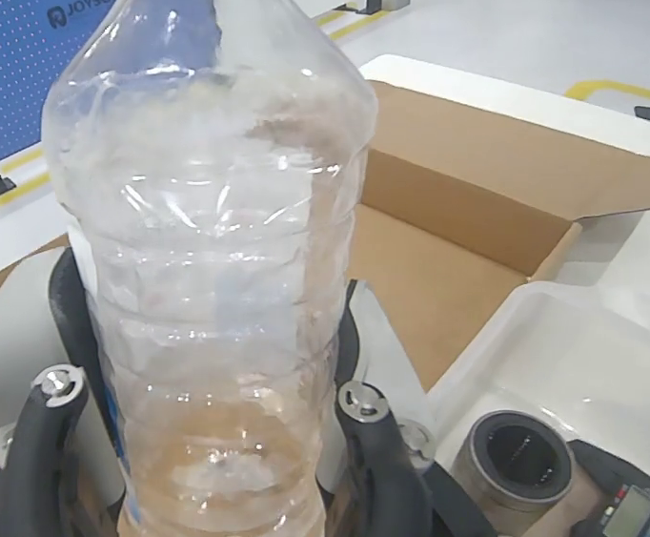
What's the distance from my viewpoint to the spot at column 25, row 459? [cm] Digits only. 7
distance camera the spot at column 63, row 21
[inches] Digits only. 75
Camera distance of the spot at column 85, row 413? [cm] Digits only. 8
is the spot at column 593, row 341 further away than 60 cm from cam No.
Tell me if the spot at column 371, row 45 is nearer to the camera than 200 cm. No.
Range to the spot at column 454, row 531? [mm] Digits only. 81
